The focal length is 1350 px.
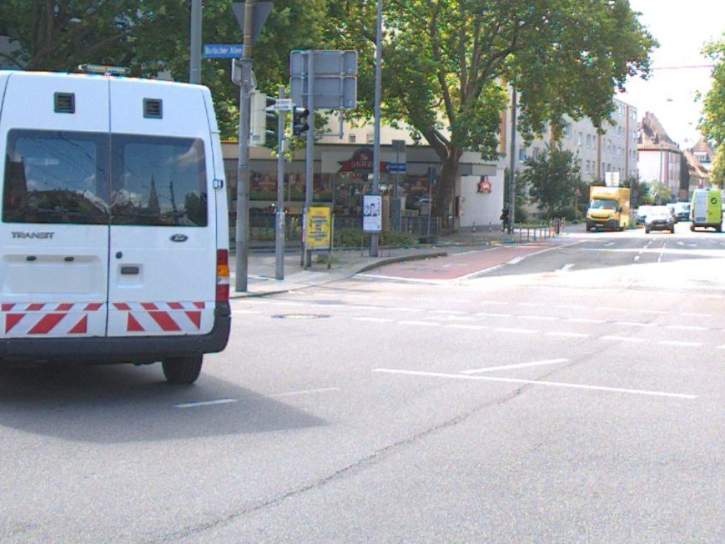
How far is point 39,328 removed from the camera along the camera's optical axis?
9425mm

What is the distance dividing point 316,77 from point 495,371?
707 inches

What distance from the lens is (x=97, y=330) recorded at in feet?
31.2

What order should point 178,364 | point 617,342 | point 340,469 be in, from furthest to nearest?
point 617,342 > point 178,364 > point 340,469

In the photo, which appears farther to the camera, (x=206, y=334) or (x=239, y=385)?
(x=239, y=385)

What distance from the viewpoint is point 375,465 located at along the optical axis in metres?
7.76

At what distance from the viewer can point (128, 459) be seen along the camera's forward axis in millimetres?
8085

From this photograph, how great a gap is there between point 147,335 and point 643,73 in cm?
5293

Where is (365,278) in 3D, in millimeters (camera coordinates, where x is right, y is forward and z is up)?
(66, 26829, -112)

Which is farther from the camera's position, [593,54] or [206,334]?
[593,54]

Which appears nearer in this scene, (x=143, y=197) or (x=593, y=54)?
(x=143, y=197)

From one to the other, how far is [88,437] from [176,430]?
1.79 feet

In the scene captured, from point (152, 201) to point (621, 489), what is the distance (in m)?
6.51

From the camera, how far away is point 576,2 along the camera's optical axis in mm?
57223

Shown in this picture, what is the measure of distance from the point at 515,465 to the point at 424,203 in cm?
6209

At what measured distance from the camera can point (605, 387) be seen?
10784 mm

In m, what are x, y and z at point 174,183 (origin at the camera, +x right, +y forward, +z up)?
(-1.46, 10.71, 0.67)

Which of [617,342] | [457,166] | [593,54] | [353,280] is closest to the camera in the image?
[617,342]

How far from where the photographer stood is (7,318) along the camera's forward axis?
368 inches

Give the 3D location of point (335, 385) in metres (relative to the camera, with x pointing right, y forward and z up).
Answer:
(-0.21, 11.05, -0.87)

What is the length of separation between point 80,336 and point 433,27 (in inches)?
2178

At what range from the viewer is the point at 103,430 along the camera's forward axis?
9083 mm

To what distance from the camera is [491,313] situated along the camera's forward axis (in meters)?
18.1
